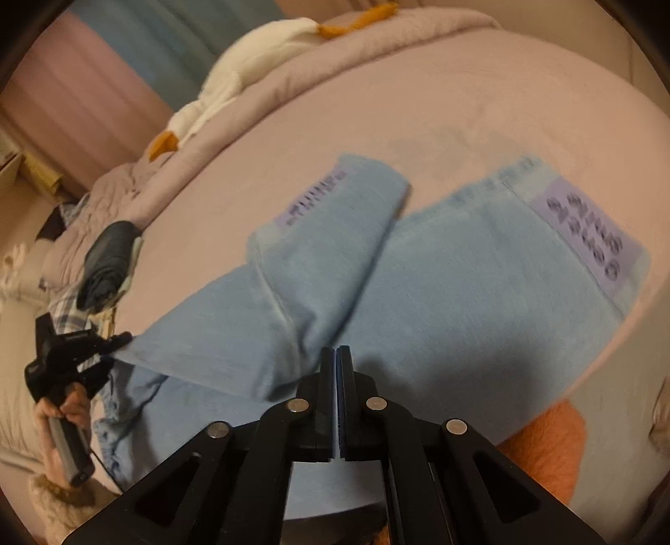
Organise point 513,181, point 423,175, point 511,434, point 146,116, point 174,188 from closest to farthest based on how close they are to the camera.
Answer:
point 511,434 < point 513,181 < point 423,175 < point 174,188 < point 146,116

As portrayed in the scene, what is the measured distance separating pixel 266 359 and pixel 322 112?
17.55 inches

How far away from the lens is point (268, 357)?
0.154m

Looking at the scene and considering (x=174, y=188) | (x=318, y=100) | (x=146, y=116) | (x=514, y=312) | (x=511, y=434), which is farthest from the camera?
(x=146, y=116)

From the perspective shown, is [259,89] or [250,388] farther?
[259,89]

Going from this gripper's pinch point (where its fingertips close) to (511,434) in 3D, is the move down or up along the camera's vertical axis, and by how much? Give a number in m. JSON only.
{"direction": "down", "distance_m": 0.048}

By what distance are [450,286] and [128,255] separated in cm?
70.7

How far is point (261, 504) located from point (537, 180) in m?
0.261

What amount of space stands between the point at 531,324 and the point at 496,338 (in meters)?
0.025

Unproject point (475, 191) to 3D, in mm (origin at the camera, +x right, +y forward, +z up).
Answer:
(116, 181, 79)

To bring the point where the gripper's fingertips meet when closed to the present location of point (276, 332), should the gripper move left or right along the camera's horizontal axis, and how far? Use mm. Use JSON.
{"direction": "left", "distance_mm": 38}

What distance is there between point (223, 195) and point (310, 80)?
0.371 m

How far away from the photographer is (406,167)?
23.6 cm

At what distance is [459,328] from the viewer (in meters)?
0.145

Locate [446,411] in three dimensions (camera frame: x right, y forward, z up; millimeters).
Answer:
(64, 127, -71)

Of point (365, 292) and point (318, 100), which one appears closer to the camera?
point (365, 292)

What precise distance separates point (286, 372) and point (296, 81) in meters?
0.661

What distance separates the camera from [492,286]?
14.6 cm

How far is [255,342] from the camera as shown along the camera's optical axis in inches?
6.44

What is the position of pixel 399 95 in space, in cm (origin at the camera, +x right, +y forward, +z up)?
(10.1, 31.3, 29.9)

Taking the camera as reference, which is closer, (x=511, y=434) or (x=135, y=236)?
(x=511, y=434)

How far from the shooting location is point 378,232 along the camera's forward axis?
0.618ft

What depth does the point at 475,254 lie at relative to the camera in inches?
6.30

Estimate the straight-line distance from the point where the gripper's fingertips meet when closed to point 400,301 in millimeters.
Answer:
64

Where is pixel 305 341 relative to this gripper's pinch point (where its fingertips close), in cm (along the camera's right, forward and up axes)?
(-1.9, 2.6, 0.4)

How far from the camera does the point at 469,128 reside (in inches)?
8.57

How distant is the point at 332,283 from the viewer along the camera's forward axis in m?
0.172
